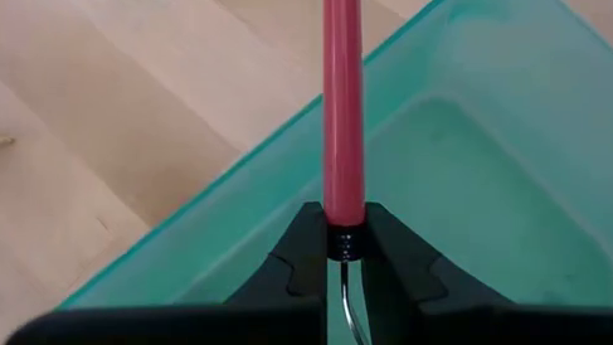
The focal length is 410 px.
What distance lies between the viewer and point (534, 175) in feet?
0.545

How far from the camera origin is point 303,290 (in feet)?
0.206

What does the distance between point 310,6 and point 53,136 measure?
131 millimetres

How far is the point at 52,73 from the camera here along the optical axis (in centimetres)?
18.8

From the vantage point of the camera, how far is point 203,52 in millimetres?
186

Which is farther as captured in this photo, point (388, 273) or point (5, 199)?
point (5, 199)

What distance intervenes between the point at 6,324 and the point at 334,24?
178 mm

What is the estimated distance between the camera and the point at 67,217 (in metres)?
0.175

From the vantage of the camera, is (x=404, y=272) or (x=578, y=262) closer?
(x=404, y=272)

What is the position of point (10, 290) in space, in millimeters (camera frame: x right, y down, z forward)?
(-123, 49, 171)

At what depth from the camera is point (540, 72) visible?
0.174m

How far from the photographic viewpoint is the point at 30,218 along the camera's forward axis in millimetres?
176

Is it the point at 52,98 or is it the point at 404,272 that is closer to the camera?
the point at 404,272

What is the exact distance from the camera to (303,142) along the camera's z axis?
0.568 ft

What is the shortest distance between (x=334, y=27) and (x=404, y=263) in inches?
2.09

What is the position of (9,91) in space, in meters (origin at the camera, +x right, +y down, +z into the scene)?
(-0.139, -0.038, 0.188)

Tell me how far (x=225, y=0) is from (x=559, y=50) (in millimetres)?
152

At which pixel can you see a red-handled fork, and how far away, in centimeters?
(341, 82), 9.0 centimeters
